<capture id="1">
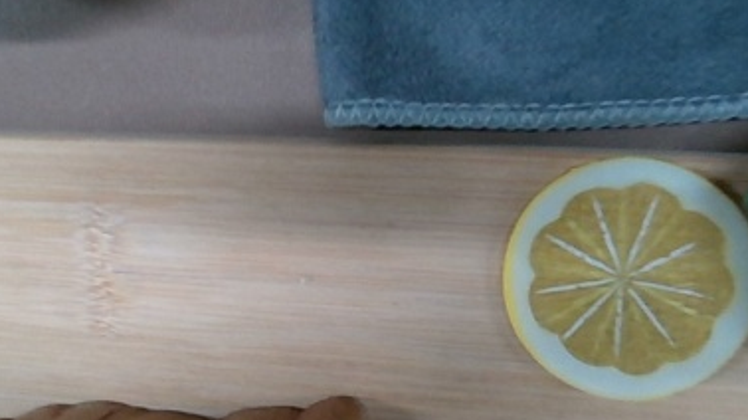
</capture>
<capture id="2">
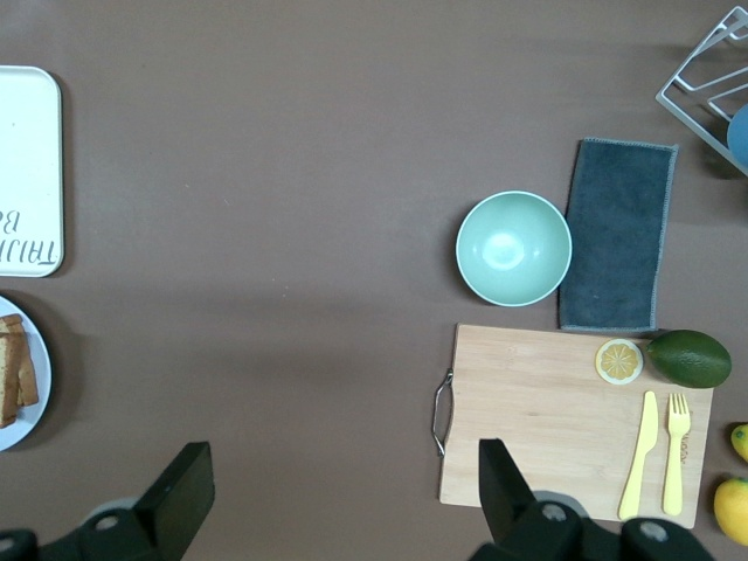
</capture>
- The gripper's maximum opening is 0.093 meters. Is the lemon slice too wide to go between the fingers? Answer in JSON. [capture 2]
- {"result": false}
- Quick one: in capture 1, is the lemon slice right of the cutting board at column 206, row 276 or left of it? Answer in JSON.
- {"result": "right"}
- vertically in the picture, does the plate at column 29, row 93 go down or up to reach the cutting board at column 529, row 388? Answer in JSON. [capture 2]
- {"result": "down"}
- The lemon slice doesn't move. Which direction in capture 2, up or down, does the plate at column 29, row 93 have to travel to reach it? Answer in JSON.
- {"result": "down"}
